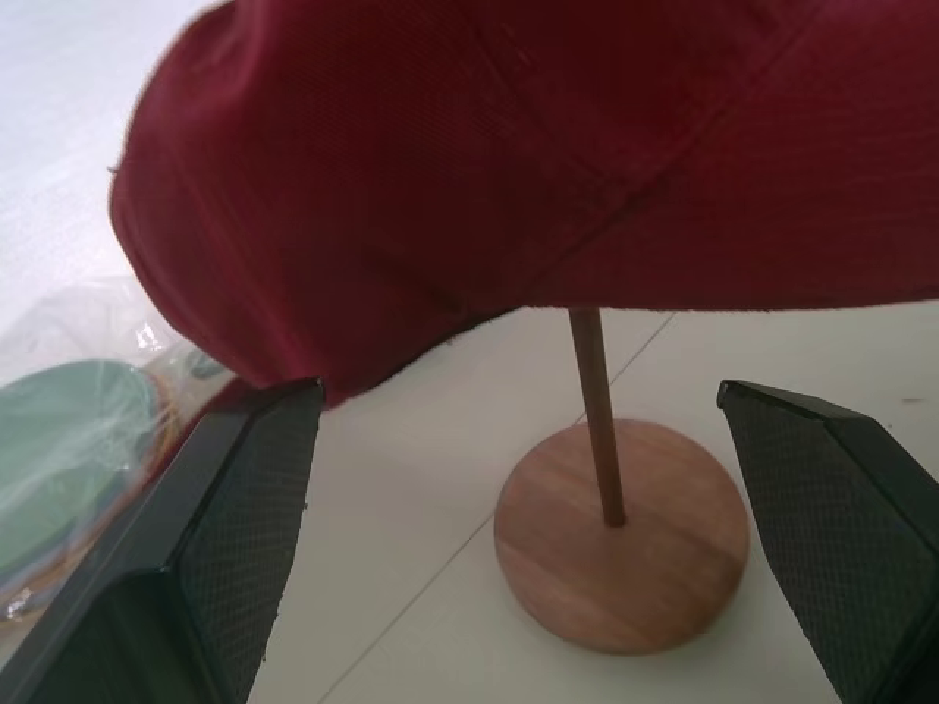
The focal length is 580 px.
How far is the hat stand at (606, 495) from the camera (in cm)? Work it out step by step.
Physical size ~ 13.2 cm
Edges: (504, 576), (682, 436)
Apparent size = sqrt((682 - 504)**2 + (576 - 436)**2) = 226 px
Depth = focal length * physical size / apparent size = 580 * 13.2 / 226 = 33.9 cm
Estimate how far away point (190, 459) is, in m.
0.068
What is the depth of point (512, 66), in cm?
7.6
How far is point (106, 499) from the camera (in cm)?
33.2
